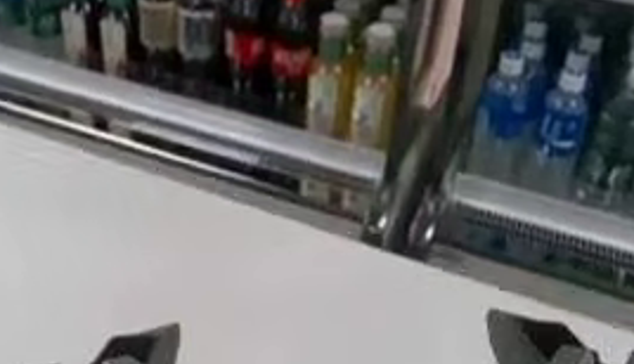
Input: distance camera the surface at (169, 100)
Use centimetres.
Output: Maybe 122.9cm.
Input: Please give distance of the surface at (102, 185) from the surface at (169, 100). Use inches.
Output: The distance is about 34.2in.
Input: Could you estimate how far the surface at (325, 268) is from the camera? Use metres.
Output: 0.344m from the camera.
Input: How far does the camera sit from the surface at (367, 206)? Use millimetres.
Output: 1131mm.
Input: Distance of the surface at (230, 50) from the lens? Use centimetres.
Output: It's roughly 117.4cm from the lens.
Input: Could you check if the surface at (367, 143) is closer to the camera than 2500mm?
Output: Yes
